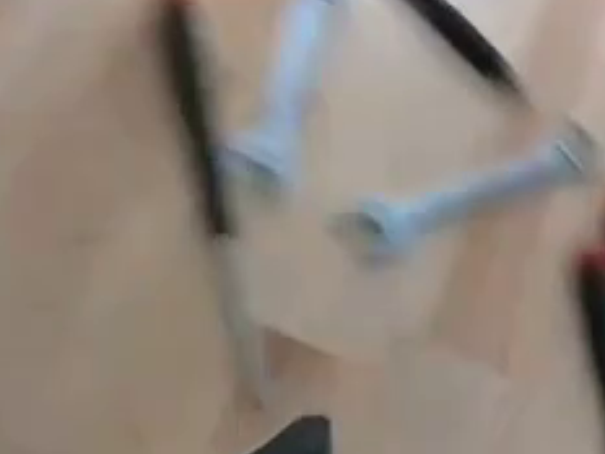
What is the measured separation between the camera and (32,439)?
0.257 m

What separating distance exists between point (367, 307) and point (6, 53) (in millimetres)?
158

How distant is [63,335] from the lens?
0.276 m

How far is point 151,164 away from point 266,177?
0.041 metres

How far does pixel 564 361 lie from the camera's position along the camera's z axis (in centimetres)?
30.7

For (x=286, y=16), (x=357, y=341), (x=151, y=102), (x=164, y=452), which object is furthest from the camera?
(x=286, y=16)

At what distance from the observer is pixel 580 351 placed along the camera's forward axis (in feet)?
1.019

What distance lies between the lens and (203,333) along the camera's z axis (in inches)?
11.22

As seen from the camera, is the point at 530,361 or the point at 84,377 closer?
the point at 84,377

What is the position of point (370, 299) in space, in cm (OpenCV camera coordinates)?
(2.5, 2.7, 30.4)

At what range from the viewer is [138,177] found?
31.1 centimetres

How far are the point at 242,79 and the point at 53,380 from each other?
0.139m

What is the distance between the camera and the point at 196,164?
0.318 metres

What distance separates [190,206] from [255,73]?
0.068m

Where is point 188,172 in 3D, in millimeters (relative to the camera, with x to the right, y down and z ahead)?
(-39, -19, 316)

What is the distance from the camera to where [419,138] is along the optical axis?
13.65 inches

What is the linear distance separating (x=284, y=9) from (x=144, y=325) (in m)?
0.156

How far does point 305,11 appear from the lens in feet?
1.211

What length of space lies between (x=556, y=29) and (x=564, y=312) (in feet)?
0.500

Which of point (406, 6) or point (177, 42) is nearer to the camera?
point (177, 42)

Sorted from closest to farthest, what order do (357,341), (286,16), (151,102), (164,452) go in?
(164,452)
(357,341)
(151,102)
(286,16)

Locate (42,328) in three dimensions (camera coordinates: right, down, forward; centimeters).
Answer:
(-8.0, 3.3, 27.6)

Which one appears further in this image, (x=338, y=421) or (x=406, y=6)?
(x=406, y=6)
